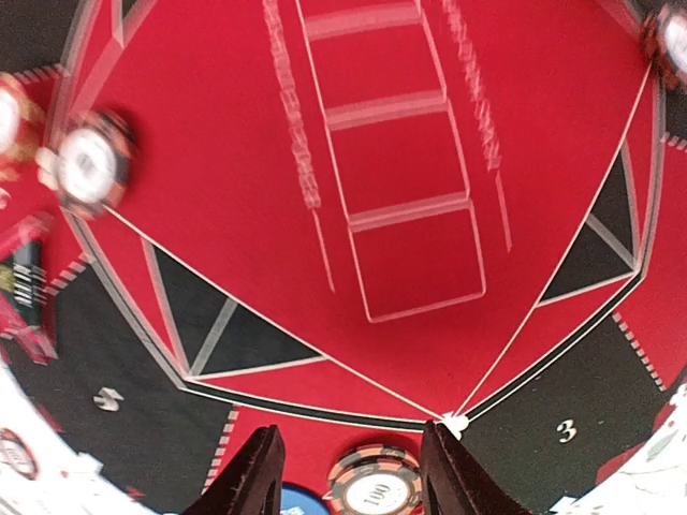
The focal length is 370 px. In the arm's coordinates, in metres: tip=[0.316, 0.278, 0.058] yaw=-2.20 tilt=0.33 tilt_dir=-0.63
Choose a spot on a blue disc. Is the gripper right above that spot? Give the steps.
Blue disc: at (298, 501)
Spot straight below the gripper: (349, 379)
Error right in the picture ≈ -0.025 m
Error up in the picture ≈ -0.065 m
Picture right, in the arm's axes = (cos(yaw), sin(yaw)) = (cos(-2.20), sin(-2.20)) = (-0.589, -0.808)
Picture up, in the arm's axes = (-sin(yaw), cos(yaw)) = (0.808, -0.589)
Move = error right × picture right + error up × picture up = -0.025 × (-0.589, -0.808) + (-0.065) × (0.808, -0.589) = (-0.038, 0.058) m
Goal = tip + move = (0.316, 0.278) + (-0.038, 0.058) = (0.278, 0.336) m
Distance to move = √((-0.038)² + 0.058²) = 0.069 m
Lined up (within 0.02 m)? 0.069 ≥ 0.02, so no
